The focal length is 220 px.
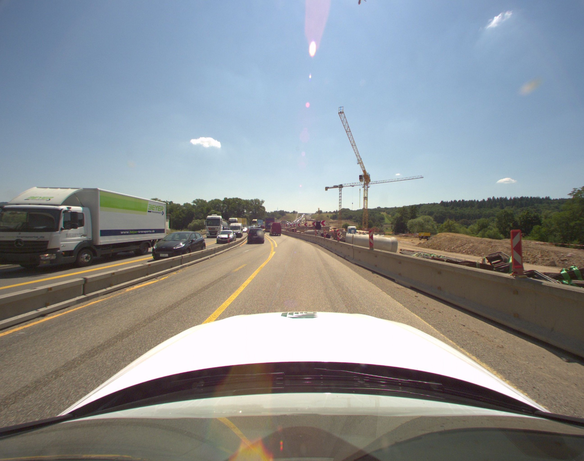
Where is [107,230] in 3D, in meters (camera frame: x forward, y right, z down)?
(10.43, -8.99, 0.05)

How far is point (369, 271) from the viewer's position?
7.87m

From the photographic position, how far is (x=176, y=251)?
36.6ft

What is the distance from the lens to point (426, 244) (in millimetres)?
26207

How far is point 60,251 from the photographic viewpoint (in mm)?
8841

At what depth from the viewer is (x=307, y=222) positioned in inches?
1221

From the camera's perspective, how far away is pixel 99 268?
886cm

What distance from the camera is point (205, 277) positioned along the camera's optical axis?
23.4ft

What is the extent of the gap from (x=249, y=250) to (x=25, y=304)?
41.0 ft

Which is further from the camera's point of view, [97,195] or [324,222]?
[324,222]

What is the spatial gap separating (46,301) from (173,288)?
221 cm

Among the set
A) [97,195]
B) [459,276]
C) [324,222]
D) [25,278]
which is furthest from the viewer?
[324,222]

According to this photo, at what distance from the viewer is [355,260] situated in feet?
31.5

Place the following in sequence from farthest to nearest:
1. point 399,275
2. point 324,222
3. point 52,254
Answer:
1. point 324,222
2. point 52,254
3. point 399,275

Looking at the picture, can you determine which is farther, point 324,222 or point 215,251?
point 324,222

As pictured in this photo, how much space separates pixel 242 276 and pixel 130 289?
2.94 m

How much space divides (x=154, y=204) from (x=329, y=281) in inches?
532

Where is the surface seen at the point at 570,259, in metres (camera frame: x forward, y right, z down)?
(13.04, 16.36, 1.80)

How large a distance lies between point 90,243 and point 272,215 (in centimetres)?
5096

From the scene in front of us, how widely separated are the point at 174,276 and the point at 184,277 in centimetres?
53

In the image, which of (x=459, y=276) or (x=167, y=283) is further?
(x=167, y=283)

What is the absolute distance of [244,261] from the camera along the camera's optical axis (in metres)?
10.7

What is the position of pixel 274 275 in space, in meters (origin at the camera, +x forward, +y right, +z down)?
(7.39, -0.74, 1.54)
